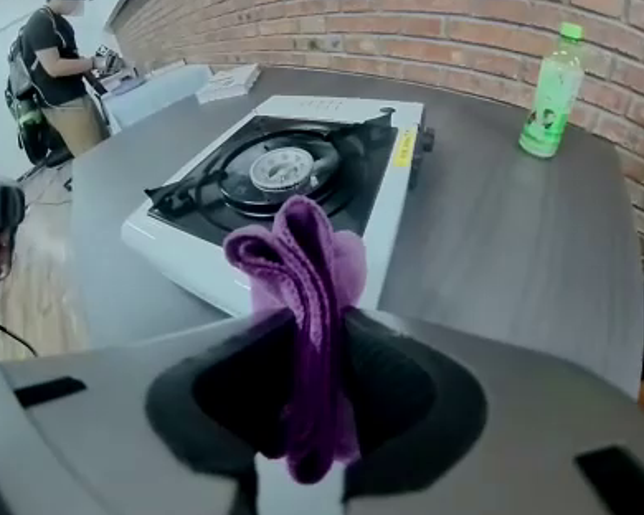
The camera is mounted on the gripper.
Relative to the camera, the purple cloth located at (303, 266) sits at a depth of 10.5 centimetres.
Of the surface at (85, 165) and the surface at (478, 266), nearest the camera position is the surface at (478, 266).
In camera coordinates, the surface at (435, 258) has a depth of 25.8 centimetres.
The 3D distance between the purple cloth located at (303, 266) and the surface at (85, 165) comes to 81.1 centimetres.
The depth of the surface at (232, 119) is 51.7 centimetres.
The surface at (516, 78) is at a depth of 36.4 centimetres.
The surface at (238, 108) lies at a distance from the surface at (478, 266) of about 64.5 centimetres.
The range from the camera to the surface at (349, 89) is 54.1 centimetres.
